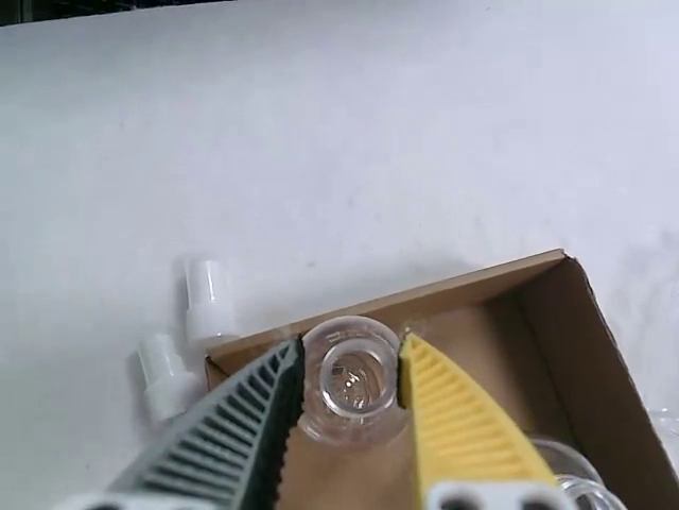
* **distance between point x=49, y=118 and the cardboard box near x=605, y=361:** 27.2 cm
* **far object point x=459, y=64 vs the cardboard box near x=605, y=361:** Point x=459, y=64
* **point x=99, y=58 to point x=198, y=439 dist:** 22.4 cm
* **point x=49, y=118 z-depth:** 23.7 cm
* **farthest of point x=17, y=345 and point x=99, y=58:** Point x=99, y=58
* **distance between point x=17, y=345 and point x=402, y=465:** 17.8 cm
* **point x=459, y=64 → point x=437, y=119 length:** 3.6 cm
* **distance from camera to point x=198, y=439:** 9.1 cm
